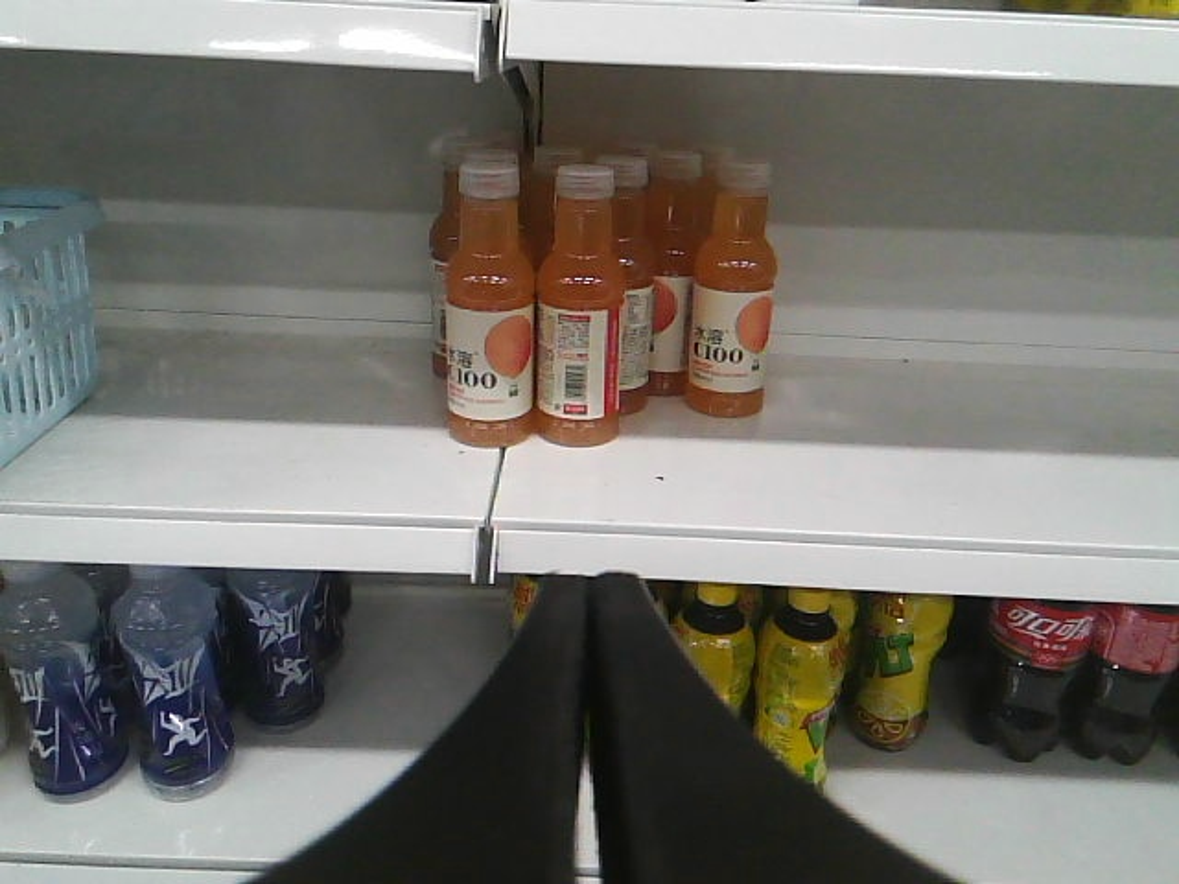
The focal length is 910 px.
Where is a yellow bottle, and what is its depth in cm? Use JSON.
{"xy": [800, 667], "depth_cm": 68.2}
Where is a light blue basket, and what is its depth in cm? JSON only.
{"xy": [46, 308], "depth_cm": 63.0}
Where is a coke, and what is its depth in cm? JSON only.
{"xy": [1038, 645], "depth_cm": 75.3}
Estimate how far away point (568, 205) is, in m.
0.617
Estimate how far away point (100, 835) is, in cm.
69.7
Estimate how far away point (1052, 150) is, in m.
0.799
